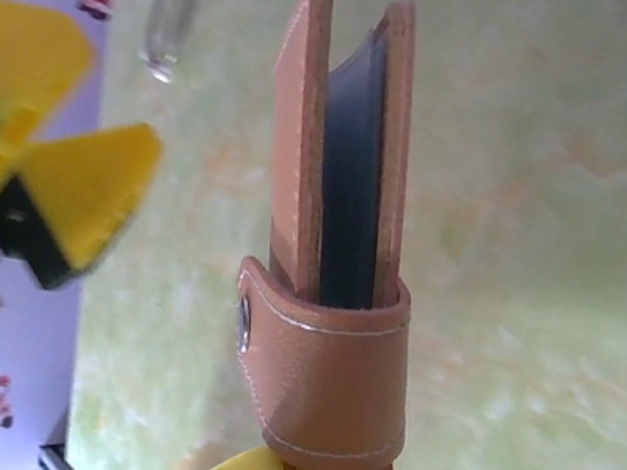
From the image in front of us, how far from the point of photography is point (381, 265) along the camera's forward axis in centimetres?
8.5

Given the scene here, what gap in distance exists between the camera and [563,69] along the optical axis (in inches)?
8.31

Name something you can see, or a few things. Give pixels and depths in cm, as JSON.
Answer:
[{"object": "snap strap", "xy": [329, 364], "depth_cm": 8.0}]

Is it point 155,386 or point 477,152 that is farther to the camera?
point 155,386

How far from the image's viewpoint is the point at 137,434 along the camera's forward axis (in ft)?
1.50

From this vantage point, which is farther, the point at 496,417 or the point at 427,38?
the point at 427,38

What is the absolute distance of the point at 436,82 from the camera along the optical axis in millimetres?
255

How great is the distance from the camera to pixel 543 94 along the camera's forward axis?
0.22m

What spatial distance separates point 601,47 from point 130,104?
422mm

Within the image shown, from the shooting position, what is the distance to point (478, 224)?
232mm

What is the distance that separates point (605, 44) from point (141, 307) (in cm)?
37.3

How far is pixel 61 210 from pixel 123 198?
0.080ft

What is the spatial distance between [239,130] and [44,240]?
167 millimetres

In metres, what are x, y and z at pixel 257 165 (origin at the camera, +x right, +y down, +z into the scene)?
(-0.033, -0.041, 0.357)

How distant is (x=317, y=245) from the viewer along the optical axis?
9.2cm

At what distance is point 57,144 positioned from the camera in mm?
240

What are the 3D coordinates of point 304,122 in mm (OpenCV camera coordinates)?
(-1, -16, 88)

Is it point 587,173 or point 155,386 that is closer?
point 587,173
